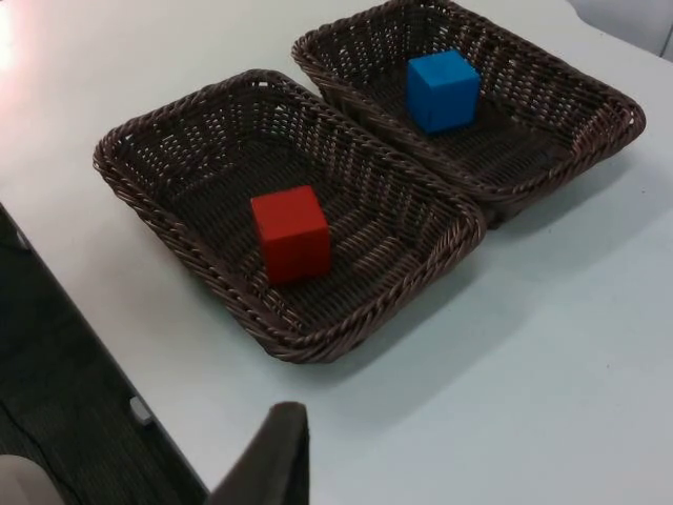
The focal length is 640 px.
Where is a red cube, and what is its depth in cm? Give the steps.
Pixel: (291, 233)
Endpoints: (283, 190), (304, 278)
Span in the image = √((304 − 283)² + (278 − 190)²) = 90 px
True span ≈ 6.8 cm
Depth = focal length × true span / span in the image = 640 × 6.8 / 90 = 48.4 cm
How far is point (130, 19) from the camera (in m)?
0.79
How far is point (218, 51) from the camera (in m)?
0.74
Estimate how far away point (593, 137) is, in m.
0.57
